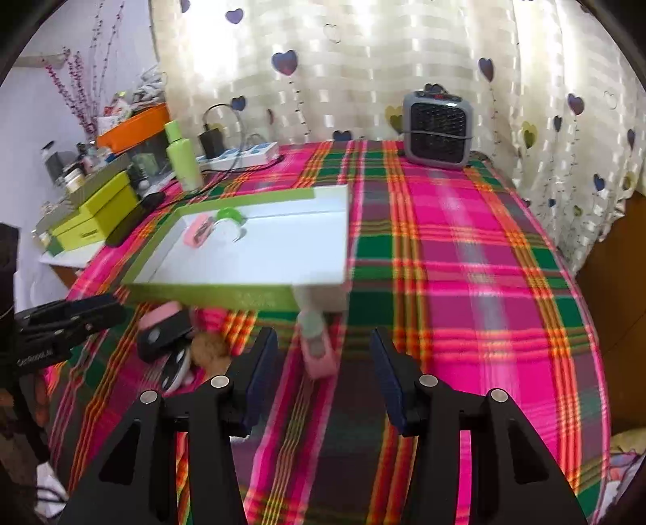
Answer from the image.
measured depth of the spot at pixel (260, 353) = 9.6 centimeters
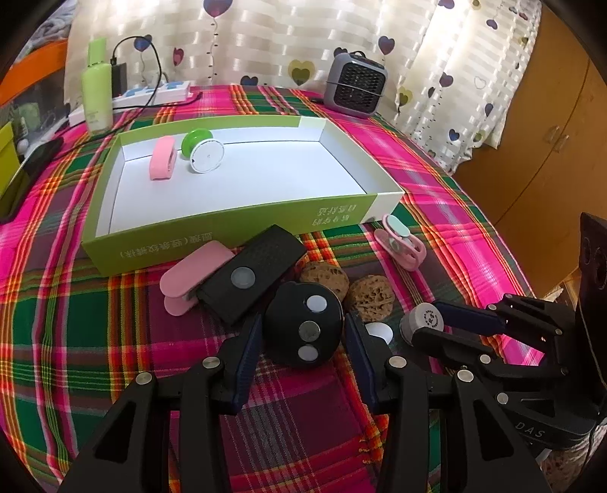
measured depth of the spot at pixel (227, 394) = 6.6 centimeters
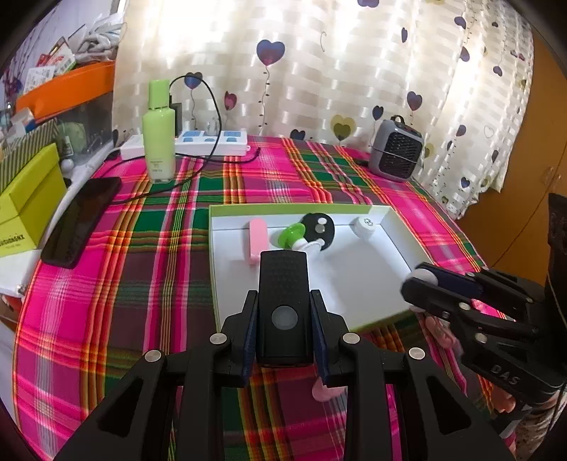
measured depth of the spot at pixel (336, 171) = 40.9 centimeters
